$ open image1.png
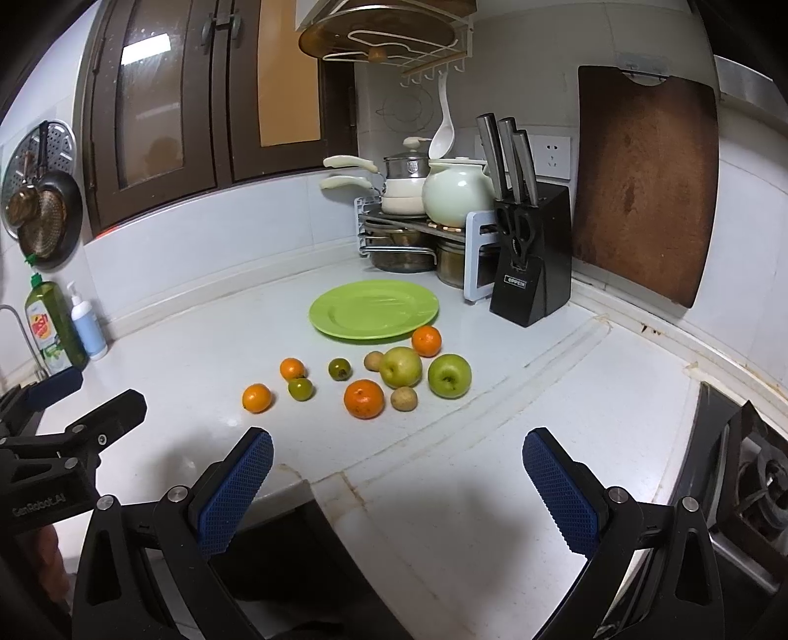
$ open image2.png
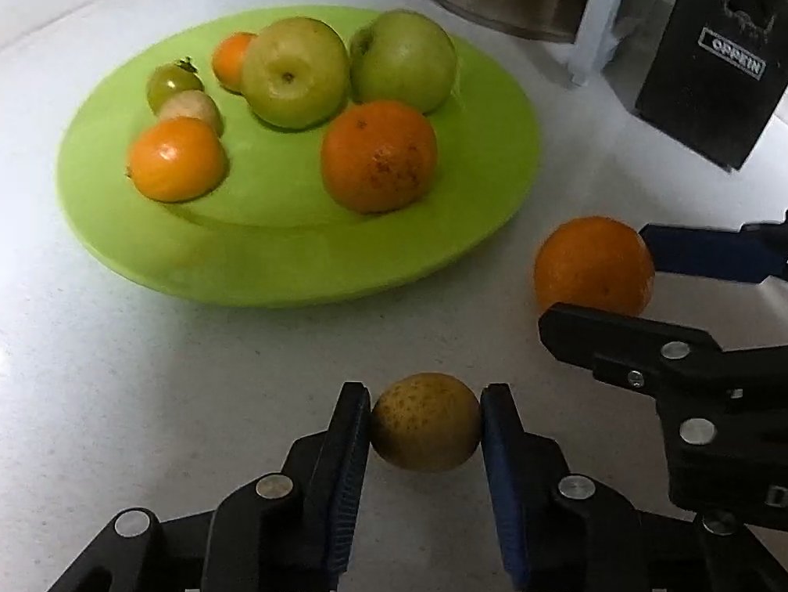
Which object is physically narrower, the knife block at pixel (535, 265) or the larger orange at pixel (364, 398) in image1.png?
larger orange
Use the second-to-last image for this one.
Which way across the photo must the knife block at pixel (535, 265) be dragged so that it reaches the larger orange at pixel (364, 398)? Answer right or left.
left
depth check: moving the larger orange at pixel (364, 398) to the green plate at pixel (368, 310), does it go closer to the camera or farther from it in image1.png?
farther
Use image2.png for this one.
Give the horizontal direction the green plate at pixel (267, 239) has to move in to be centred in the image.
right
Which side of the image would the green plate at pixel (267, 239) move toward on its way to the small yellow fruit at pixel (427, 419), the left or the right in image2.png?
right
